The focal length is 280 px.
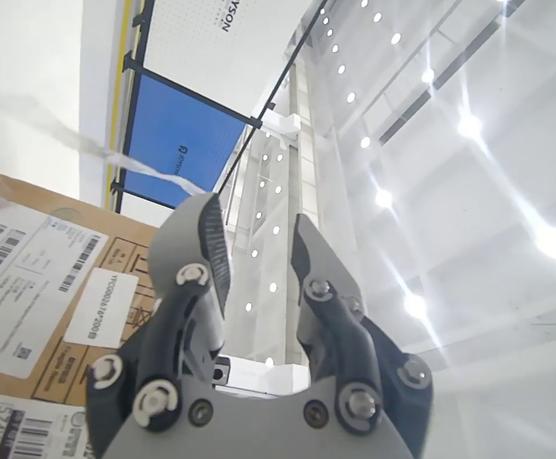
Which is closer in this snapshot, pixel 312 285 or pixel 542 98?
pixel 312 285

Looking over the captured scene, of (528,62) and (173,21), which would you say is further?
(528,62)

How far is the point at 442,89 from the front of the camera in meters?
4.186

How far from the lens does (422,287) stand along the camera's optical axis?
4157mm

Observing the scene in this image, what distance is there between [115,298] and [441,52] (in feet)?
18.304

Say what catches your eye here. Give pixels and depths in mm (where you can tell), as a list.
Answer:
- thin pale strip [136, 167]
- box [0, 284]: 146 mm

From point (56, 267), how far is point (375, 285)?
16.478 ft

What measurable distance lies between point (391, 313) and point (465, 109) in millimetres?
3207

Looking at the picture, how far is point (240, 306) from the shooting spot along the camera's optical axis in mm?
6156

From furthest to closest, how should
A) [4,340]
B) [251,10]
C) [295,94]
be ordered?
1. [295,94]
2. [251,10]
3. [4,340]

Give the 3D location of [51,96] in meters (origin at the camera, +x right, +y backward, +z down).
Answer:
(-0.209, -0.225, -0.122)

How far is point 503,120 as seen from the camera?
346.8cm

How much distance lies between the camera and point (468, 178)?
3797mm

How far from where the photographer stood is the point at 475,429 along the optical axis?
131.22 inches

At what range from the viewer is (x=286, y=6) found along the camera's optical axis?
1.846 metres

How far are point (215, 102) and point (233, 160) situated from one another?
61.9cm

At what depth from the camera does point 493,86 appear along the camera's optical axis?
357.5 centimetres

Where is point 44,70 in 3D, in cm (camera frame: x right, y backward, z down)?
(-19.5, -20.2, -13.4)
